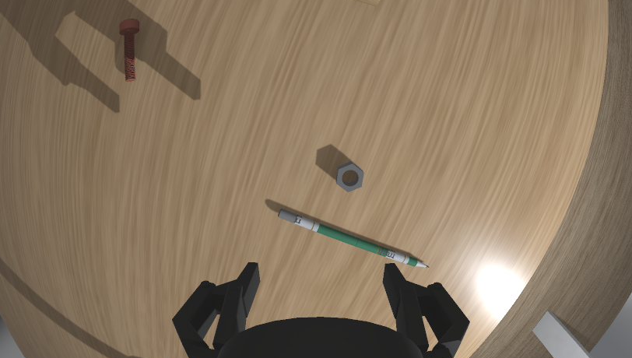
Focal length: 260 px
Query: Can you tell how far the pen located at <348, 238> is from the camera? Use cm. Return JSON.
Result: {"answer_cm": 21.1}
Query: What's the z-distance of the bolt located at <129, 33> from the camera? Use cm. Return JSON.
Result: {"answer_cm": 16.2}
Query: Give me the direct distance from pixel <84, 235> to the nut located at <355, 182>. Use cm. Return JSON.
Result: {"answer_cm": 31.6}
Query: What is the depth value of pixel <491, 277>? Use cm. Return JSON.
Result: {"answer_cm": 23.2}
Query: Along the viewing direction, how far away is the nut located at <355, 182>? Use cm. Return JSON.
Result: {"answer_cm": 20.0}
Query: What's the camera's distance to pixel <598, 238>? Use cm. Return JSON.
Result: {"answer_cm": 112.6}
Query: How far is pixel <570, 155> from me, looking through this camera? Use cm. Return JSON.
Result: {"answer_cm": 19.6}
